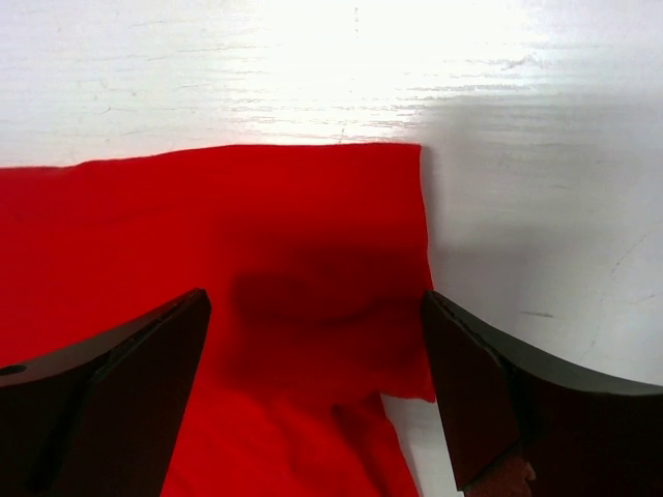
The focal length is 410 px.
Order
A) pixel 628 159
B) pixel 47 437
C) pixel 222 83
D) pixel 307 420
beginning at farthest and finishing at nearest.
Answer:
pixel 307 420, pixel 222 83, pixel 628 159, pixel 47 437

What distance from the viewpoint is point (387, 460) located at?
179 mm

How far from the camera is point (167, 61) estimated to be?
15.4 centimetres

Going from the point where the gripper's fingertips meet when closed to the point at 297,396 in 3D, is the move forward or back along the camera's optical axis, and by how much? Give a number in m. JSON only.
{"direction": "forward", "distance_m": 0.026}

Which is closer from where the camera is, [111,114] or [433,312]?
[433,312]

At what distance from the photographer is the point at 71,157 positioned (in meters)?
0.176

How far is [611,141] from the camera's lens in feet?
0.416

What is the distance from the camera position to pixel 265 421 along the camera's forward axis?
181 mm

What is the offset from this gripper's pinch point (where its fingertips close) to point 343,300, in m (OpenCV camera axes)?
(0.011, 0.001, 0.010)

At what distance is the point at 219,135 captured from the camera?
6.19 inches

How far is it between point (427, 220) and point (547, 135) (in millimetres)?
47

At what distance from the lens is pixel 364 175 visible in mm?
147

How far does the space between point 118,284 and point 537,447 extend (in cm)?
17.9

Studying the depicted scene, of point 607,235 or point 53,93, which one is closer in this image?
point 607,235

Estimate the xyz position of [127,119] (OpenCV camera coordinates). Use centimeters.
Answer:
(-8.3, -5.5, 16.4)

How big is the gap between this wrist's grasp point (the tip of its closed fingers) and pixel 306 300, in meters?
0.014

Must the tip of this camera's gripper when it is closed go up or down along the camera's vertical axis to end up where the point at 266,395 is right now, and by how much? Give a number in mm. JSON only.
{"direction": "down", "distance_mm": 45}

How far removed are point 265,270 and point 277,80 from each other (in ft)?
0.236

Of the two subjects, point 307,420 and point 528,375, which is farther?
point 307,420

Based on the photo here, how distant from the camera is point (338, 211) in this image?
0.151 meters

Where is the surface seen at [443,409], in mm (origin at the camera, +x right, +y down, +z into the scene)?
(34, 47, 123)

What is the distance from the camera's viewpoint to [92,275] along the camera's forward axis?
18.9 centimetres

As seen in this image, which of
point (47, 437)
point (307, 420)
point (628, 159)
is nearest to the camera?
point (47, 437)

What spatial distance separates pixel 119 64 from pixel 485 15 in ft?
0.446

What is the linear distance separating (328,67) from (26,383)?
12.5 cm

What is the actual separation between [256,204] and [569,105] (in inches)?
4.42

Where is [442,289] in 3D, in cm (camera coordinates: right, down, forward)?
(4.2, 1.3, 15.4)
